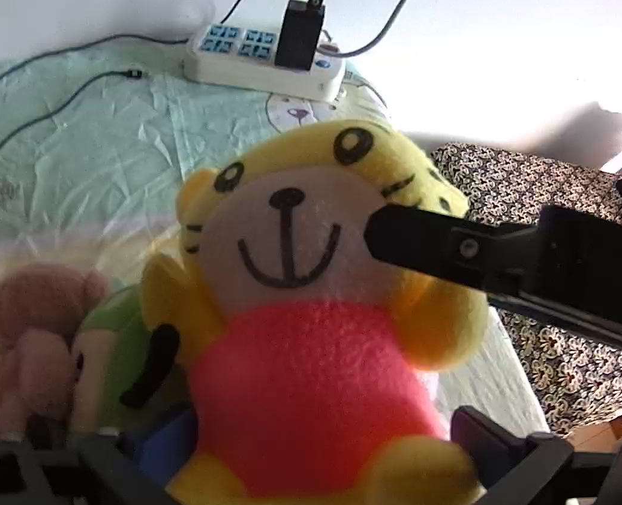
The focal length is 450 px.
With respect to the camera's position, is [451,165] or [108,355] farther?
[451,165]

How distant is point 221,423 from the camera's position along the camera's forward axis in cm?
12.5

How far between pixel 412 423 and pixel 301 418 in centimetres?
3.2

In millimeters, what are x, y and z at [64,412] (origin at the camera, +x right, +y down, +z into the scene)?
(-105, 64, 159)

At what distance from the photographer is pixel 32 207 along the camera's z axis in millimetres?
293

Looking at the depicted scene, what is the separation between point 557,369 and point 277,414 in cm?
47.7

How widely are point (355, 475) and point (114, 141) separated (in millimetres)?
342

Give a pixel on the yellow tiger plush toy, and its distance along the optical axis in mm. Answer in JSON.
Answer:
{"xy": [315, 335], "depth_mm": 127}

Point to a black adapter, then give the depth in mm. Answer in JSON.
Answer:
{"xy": [300, 38], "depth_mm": 390}

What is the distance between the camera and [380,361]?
0.411ft

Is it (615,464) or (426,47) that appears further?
(426,47)

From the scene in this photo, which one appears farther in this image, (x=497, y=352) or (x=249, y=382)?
(x=497, y=352)

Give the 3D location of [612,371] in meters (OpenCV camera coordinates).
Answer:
(0.406, 0.150, 0.488)

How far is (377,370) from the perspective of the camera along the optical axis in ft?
0.406

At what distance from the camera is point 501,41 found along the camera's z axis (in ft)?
1.995

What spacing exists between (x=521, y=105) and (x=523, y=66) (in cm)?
9.2

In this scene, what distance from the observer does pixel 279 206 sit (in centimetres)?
13.8

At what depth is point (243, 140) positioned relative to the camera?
1.263 feet

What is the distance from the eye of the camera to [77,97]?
38.3 centimetres
